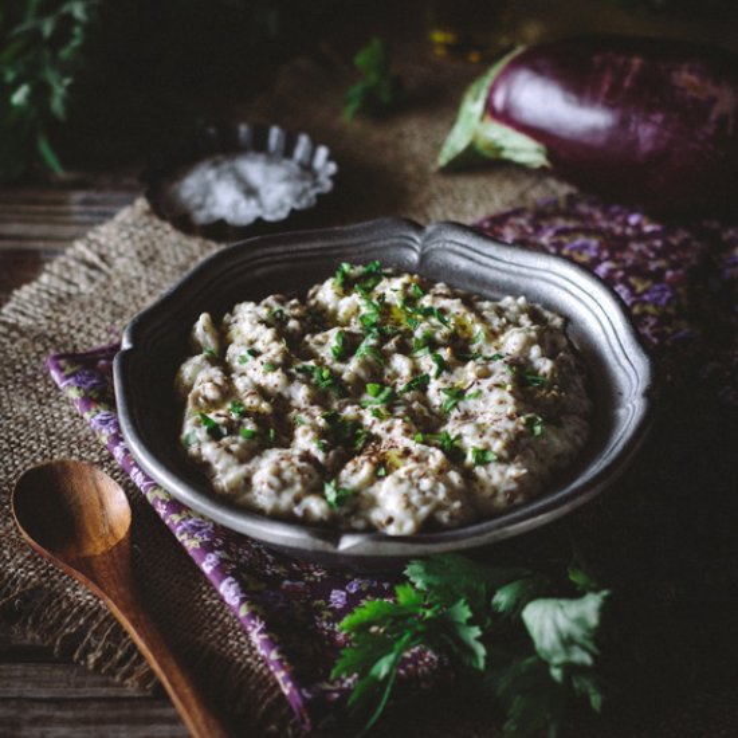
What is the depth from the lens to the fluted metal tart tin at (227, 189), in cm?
102.0
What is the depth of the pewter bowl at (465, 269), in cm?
78.1
